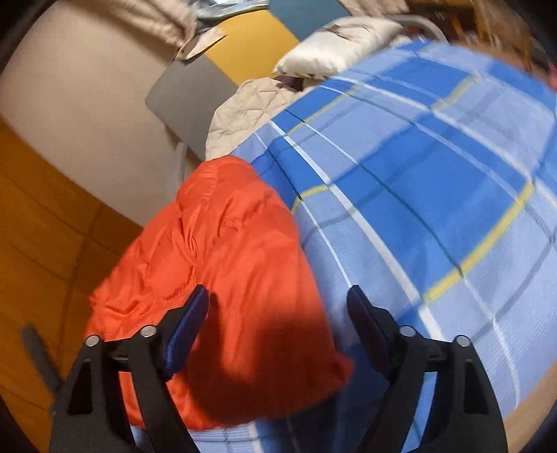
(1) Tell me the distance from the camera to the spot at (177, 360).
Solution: 0.067m
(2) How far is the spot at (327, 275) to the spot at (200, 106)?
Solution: 1.008m
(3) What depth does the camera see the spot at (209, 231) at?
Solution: 0.153m
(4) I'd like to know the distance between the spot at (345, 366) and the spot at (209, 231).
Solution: 0.128m
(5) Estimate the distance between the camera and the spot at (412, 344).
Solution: 0.060m
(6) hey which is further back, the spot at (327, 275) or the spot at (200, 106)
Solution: The spot at (200, 106)
